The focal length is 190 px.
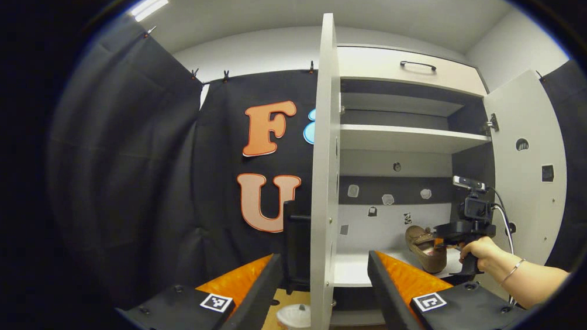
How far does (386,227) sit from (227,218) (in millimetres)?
855

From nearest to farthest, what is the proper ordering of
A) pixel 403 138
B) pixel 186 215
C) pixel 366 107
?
1. pixel 403 138
2. pixel 366 107
3. pixel 186 215

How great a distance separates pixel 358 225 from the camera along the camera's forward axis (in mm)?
634

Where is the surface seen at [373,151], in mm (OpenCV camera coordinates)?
(291, -59, 634)

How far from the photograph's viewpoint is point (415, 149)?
0.544 meters

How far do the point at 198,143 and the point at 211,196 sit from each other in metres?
0.360

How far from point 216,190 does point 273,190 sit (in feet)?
1.184

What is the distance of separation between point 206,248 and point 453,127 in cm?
139.6

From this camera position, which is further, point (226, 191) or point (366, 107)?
point (226, 191)

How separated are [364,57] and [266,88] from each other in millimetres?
750

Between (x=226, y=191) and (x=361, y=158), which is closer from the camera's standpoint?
(x=361, y=158)

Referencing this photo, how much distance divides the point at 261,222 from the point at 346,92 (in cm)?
81.7

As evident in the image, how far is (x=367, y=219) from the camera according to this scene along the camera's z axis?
2.057ft

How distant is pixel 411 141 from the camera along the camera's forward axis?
17.95 inches

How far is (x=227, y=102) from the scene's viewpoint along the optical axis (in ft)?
3.645

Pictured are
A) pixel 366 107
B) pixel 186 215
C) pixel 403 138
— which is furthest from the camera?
pixel 186 215

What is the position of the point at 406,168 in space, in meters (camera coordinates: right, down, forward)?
(0.415, 0.014, 0.600)

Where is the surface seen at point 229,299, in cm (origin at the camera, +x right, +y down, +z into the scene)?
(-3.7, 7.7, 6.9)

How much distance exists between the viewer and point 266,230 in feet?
3.118

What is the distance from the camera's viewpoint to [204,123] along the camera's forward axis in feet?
3.454

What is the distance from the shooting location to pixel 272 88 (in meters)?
1.067

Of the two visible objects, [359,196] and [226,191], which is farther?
[226,191]

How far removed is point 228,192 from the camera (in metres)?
1.019
